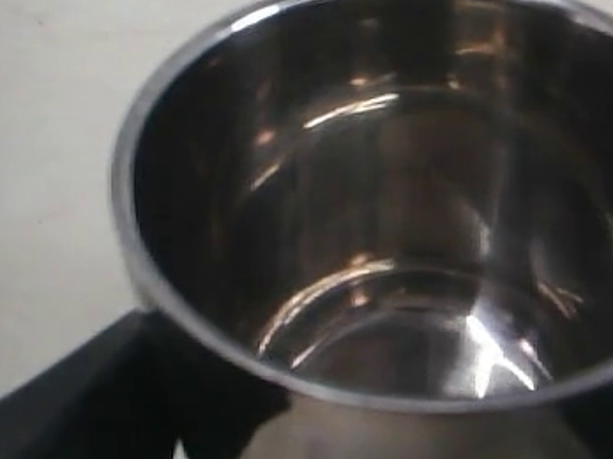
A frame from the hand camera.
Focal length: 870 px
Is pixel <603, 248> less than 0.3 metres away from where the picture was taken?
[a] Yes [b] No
a

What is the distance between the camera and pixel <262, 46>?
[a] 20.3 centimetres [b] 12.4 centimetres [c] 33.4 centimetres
b

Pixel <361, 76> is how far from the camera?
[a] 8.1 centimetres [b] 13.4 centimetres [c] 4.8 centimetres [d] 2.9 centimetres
b

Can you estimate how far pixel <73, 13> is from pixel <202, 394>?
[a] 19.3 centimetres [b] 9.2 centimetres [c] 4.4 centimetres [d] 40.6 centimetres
a

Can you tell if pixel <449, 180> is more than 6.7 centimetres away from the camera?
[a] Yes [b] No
a

